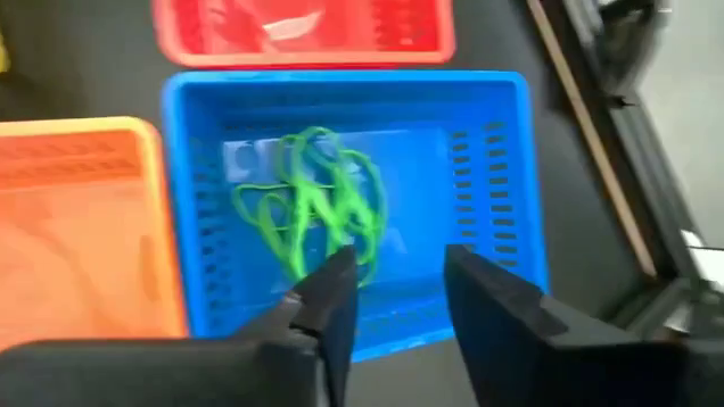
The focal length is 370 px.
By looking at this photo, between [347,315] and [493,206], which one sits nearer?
[347,315]

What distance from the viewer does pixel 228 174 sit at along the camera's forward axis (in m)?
0.18

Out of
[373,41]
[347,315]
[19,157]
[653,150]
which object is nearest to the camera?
[347,315]

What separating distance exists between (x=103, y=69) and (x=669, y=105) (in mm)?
1893

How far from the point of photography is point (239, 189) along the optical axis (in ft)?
0.59

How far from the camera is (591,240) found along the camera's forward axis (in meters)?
0.26

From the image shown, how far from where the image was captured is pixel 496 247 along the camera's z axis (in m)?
0.20

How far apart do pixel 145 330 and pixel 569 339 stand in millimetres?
175

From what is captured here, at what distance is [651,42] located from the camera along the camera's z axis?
9.15 inches

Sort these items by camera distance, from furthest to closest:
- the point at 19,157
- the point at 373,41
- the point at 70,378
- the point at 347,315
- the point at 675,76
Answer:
the point at 675,76
the point at 373,41
the point at 19,157
the point at 347,315
the point at 70,378

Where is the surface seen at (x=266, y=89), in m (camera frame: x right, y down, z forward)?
(-0.036, -0.043, 0.140)

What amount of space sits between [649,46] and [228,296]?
289 millimetres

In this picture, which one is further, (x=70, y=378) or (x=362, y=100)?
(x=362, y=100)

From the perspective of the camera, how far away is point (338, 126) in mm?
194

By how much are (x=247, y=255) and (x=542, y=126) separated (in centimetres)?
20.5

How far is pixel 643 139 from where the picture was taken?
0.834 feet

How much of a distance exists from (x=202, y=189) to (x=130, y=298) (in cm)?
7.0

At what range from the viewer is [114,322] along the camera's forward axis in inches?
6.46

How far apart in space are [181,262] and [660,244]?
1.028ft

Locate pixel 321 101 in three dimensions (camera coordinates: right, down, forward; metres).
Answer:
(-0.018, -0.044, 0.161)

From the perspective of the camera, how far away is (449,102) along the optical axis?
18.7 cm

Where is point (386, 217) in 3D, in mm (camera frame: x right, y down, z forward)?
(14, 8, 207)

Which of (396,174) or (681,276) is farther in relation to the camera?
(681,276)
